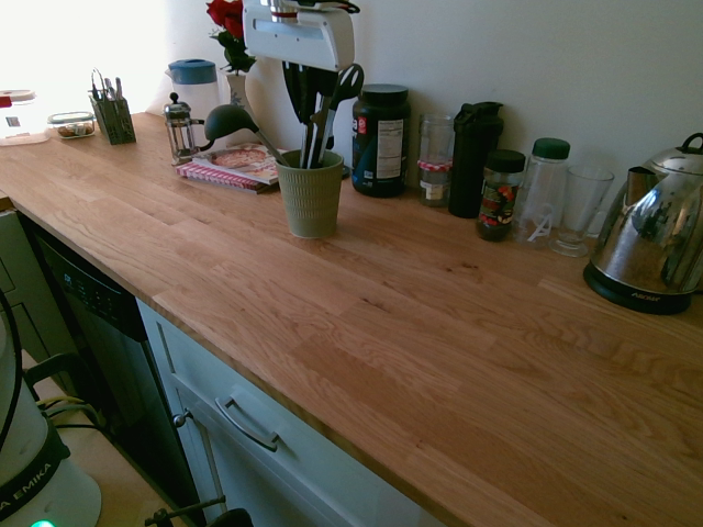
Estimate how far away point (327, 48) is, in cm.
60.1
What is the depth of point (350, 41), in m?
0.604
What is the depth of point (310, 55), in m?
0.627
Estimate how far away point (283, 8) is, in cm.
60.0
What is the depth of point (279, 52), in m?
0.662
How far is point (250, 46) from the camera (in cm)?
69.5
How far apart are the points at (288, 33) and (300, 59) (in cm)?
3.9
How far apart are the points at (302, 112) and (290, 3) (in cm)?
16.5
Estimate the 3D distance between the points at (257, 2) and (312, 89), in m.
0.143
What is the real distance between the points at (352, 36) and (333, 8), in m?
0.044
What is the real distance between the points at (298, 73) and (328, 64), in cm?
7.7
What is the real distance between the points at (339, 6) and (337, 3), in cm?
0.8
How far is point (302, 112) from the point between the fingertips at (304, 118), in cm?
2.0
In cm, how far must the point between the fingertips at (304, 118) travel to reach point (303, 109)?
2.6
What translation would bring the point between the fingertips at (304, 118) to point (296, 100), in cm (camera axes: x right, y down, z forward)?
-1.2, -2.0, -2.5
